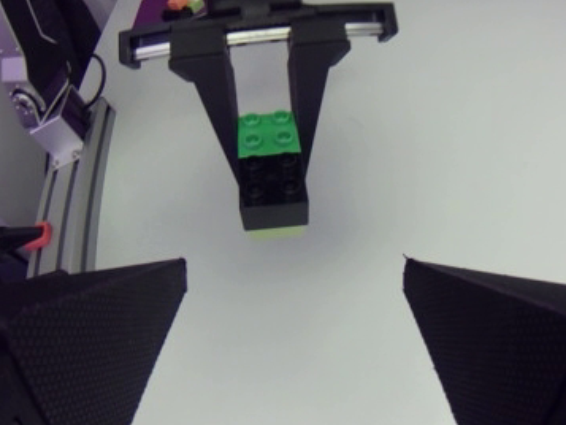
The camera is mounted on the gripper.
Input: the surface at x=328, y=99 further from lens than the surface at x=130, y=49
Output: Yes
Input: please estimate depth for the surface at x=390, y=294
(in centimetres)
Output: 26.9 centimetres
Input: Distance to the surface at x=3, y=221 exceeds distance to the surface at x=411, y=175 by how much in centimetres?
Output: 81.1 centimetres
